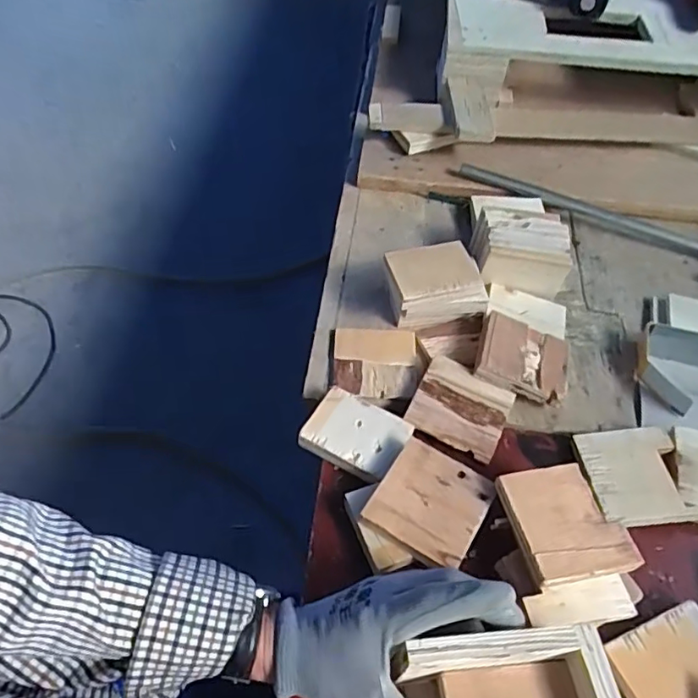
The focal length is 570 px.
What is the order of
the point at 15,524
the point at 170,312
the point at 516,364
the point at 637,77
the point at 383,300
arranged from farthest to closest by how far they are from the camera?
the point at 170,312 > the point at 637,77 > the point at 383,300 > the point at 516,364 > the point at 15,524

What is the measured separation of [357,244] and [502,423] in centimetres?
29.1

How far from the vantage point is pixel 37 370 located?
1245mm

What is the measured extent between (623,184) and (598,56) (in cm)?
21.4

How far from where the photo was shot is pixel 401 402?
0.565m

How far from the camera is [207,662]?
1.182 feet

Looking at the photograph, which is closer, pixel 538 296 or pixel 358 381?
pixel 358 381

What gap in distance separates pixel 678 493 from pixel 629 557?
0.346 feet

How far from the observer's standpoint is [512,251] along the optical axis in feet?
2.101

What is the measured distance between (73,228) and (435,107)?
1.138 meters

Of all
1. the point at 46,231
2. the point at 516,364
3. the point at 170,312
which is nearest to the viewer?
the point at 516,364

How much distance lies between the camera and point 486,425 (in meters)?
0.546

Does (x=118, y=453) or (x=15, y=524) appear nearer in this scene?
(x=15, y=524)

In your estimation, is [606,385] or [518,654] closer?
[518,654]

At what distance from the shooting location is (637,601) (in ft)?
1.496

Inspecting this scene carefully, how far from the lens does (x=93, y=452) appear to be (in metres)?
1.222

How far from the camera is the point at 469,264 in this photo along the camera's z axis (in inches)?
24.47

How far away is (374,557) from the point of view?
46.4cm

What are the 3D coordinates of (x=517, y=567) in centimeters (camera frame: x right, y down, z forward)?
(13.7, 17.9, 46.3)

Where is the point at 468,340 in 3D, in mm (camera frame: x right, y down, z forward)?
(128, -8, 619)

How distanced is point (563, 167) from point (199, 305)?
90.4cm

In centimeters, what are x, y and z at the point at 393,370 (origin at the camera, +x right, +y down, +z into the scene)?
(4.6, 2.3, 59.2)

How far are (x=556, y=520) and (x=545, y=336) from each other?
22.5 cm
